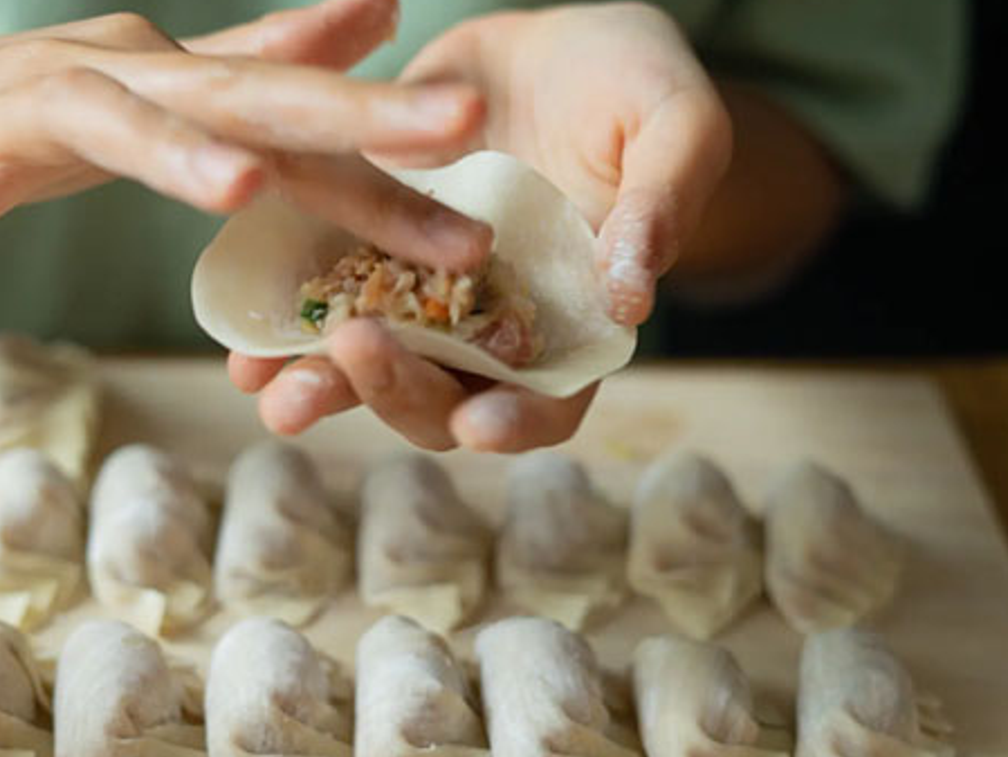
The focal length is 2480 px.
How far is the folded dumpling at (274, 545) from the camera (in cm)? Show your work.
Edges: (282, 442), (283, 621)
Real span ≈ 4.3 cm
Apparent span = sqrt((283 - 282)^2 + (621 - 442)^2) = 179 px
Depth = focal length * real span / apparent span = 2480 * 4.3 / 179 = 59.6 cm
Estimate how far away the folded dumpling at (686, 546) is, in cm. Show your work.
Edges: (696, 452), (696, 639)
Real span ≈ 4.5 cm
Apparent span = 639 - 452 = 187 px
Depth = focal length * real span / apparent span = 2480 * 4.5 / 187 = 59.7 cm
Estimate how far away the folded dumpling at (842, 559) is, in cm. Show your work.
Edges: (807, 461), (807, 635)
Real span ≈ 4.2 cm
Apparent span = 635 - 461 = 174 px
Depth = focal length * real span / apparent span = 2480 * 4.2 / 174 = 59.9 cm
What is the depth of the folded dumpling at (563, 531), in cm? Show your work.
Edges: (566, 454), (567, 627)
Real span ≈ 4.1 cm
Apparent span = sqrt((567 - 566)^2 + (627 - 454)^2) = 173 px
Depth = focal length * real span / apparent span = 2480 * 4.1 / 173 = 58.8 cm
